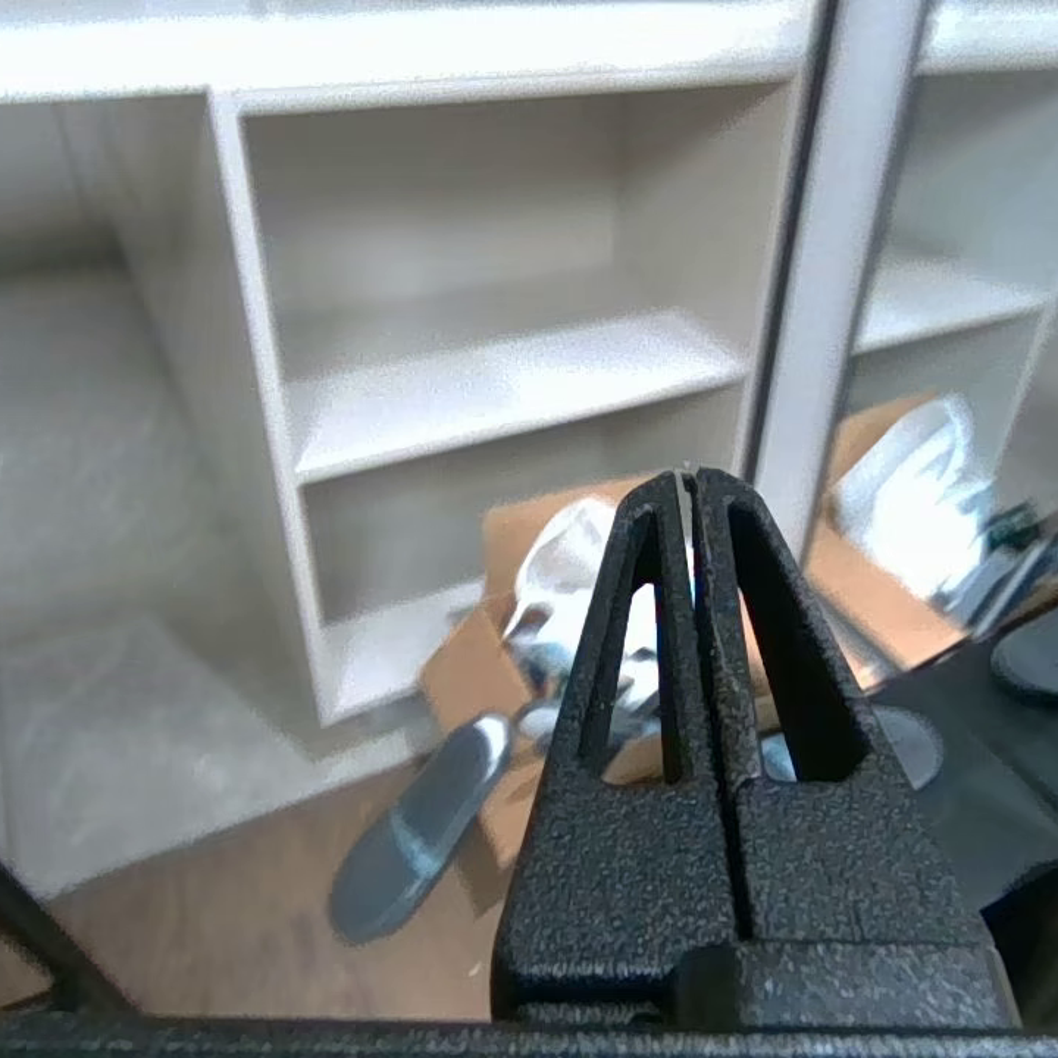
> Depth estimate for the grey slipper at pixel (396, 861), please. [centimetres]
97 cm
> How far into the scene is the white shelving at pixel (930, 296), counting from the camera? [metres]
1.32 m
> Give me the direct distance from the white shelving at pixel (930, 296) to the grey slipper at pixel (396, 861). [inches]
39 in
